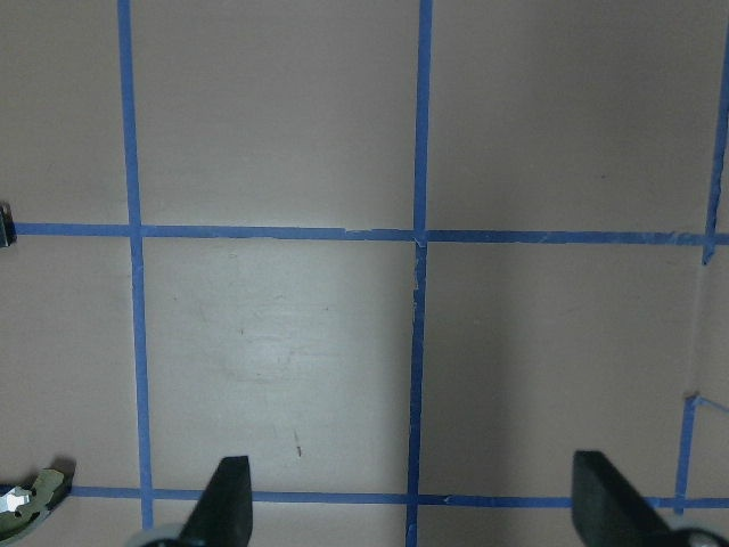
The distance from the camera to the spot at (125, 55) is 0.426 m.
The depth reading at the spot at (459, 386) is 0.464 m.
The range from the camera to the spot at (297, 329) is 0.458 m.
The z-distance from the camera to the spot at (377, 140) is 0.434 m.
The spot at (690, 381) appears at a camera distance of 0.461 m.
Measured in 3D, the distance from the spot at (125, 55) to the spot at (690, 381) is 0.550 m.
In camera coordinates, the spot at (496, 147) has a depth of 0.434 m.
